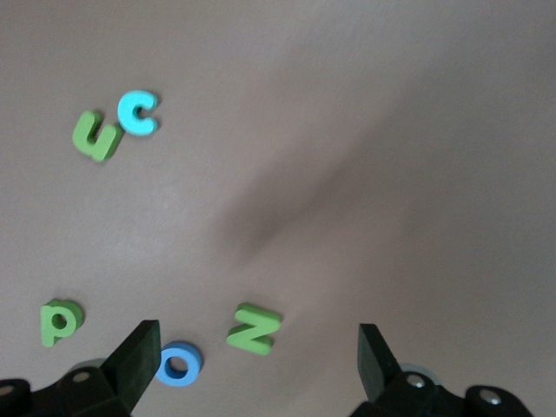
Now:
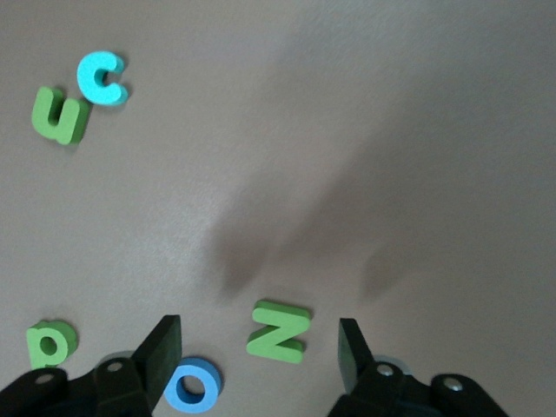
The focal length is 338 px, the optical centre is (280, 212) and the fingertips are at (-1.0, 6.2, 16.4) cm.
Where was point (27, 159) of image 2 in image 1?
[62, 167]
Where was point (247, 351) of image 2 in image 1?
[226, 342]
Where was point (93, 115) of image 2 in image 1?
[124, 139]
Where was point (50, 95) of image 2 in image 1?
[92, 119]
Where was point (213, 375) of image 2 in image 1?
[196, 357]
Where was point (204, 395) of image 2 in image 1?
[187, 373]
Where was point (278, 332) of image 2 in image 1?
[253, 330]
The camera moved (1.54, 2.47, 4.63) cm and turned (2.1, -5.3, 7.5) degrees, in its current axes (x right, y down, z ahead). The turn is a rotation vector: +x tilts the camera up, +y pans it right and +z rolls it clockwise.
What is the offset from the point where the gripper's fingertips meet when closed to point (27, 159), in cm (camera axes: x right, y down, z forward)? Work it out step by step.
Same point in image 1: (62, 167)
Lens distortion: small
With the camera's turn undone = (62, 167) rotated by (-2.1, 5.3, -7.5) degrees = (101, 207)
Parallax in x = 101 - 27 = 74 px
Pixels from centre = 101 - 280 = -179 px
Depth = (focal length * move right - pixels from centre * move ahead) / parallax = (338 * 1.54 - (-179) * 4.63) / 74 = (520.52 - (-828.77)) / 74 = 1349.29 / 74 = 18.2 cm
Right of the camera: about -13.8 cm
Down from the camera: about -2.9 cm
Offset = (right, down, depth) - fingertips = (-13.8, -2.9, 18.2) - (-1.0, 6.2, 16.4) = (-12.8, -9.1, 1.8) cm
Between the fingers? no
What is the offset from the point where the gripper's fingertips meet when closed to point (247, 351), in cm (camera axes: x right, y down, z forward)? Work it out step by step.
Same point in image 1: (226, 342)
Lens distortion: small
With the camera's turn undone = (226, 342) rotated by (-2.1, 5.3, -7.5) degrees = (275, 359)
Parallax in x = 275 - 247 = 28 px
Pixels from centre = 275 - 280 = -5 px
Depth = (focal length * move right - pixels from centre * move ahead) / parallax = (338 * 1.54 - (-5) * 4.63) / 28 = (520.52 - (-23.15)) / 28 = 543.67 / 28 = 19.4 cm
Right of the camera = (x - centre x) * depth / focal length = (247 - 280) * 19.4 / 338 = -1.9 cm
Down from the camera = (y - centre y) * depth / focal length = (351 - 212) * 19.4 / 338 = 8.0 cm
Offset = (right, down, depth) - fingertips = (-1.9, 8.0, 19.4) - (-1.0, 6.2, 16.4) = (-0.9, 1.8, 3.0) cm
Between the fingers? no
